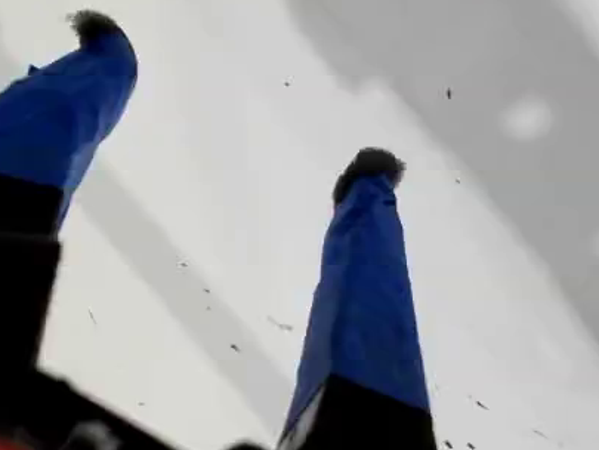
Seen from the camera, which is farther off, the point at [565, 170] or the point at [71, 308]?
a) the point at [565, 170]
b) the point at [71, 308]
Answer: b
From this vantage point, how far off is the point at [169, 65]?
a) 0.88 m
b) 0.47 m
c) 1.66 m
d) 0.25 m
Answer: d
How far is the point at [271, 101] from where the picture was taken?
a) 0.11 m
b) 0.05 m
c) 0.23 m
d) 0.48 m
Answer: c
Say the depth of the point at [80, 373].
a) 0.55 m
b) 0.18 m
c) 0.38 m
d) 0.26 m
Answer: c
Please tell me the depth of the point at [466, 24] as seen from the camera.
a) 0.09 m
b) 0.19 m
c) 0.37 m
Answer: b
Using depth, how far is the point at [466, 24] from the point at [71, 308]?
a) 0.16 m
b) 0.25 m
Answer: b
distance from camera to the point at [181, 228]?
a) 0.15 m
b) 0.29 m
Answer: b
